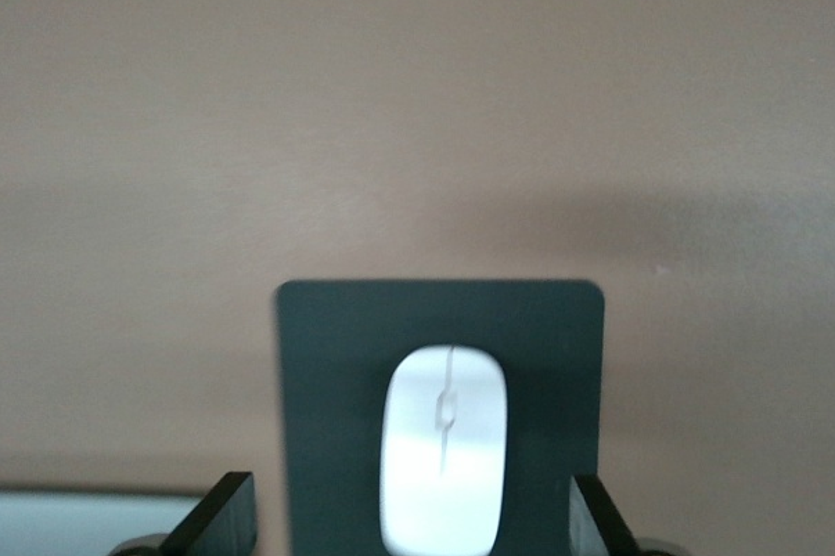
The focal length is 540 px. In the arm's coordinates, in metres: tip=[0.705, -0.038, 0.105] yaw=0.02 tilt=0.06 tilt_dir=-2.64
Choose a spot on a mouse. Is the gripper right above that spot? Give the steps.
Mouse: at (445, 455)
Spot straight below the gripper: (434, 408)
Offset right in the picture: about 0.006 m
Offset up in the picture: about -0.023 m
Picture right, in the arm's axes = (cos(yaw), sin(yaw)) = (cos(0.02), sin(0.02)) = (1.000, 0.020)
Picture up, in the arm's axes = (-sin(yaw), cos(yaw)) = (-0.020, 1.000)
Move = offset right * picture right + offset up * picture up = 0.006 * (1.000, 0.020) + (-0.023) * (-0.020, 1.000) = (0.006, -0.023) m
Goal = tip + move = (0.705, -0.038) + (0.006, -0.023) = (0.711, -0.061) m
Distance to move = sqrt(0.006^2 + (-0.023)^2) = 0.024 m
Lined up (within 0.02 m)? 0.024 >= 0.02, so no
